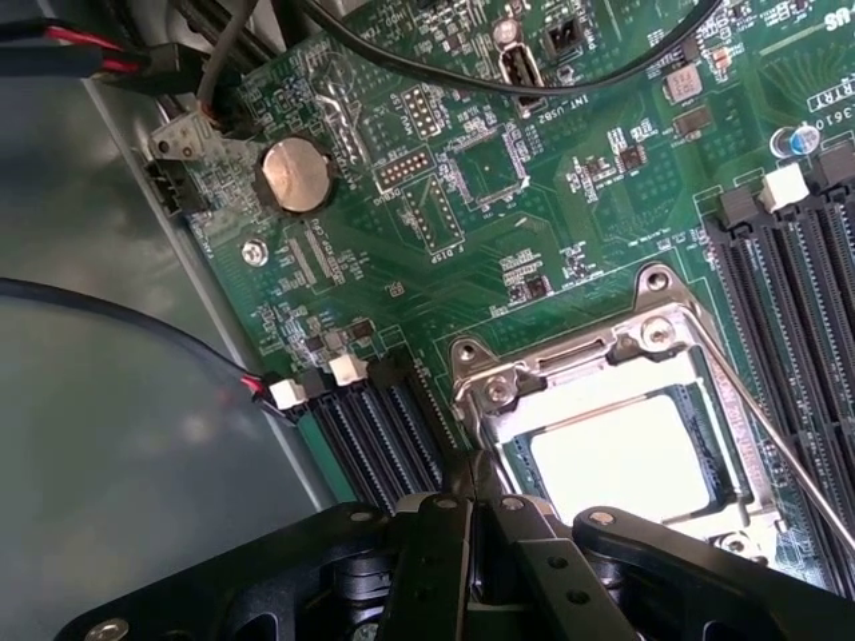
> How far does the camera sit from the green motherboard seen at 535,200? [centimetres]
Its depth is about 14.3 cm.
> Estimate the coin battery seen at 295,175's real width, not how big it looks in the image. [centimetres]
2.0 cm wide.
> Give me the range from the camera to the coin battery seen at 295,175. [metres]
Roughly 0.147 m from the viewpoint.
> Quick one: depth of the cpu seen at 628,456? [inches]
Approximately 5.9 in.
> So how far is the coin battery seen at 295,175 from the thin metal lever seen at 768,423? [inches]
It's about 5.4 in.
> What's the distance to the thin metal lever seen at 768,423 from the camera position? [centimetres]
About 12.6 cm from the camera.
